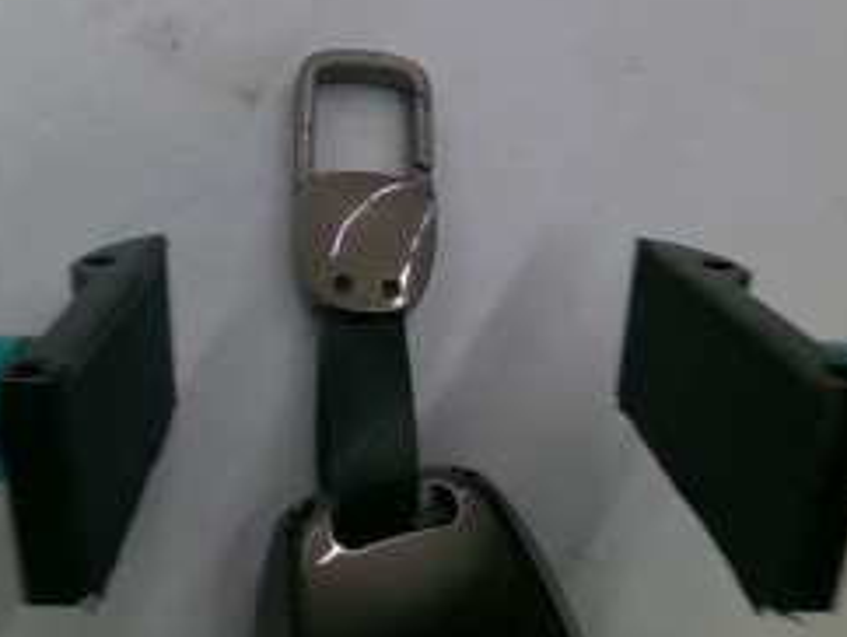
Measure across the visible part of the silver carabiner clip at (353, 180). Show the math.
Actual size ≈ 2.1 cm
Opposite edges: (295, 180), (428, 180)
Apparent size = 428 − 295 = 133 px
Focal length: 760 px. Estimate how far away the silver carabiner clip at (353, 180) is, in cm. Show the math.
Depth = focal length × actual size ÷ apparent size = 760 × 2.1 ÷ 133 = 12.0 cm
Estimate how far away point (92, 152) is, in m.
0.116
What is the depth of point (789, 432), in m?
0.068
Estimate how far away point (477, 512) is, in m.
0.081
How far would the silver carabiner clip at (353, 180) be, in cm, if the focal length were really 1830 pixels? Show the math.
Depth = focal length × actual size ÷ apparent size = 1830 × 2.1 ÷ 133 = 28.9 cm
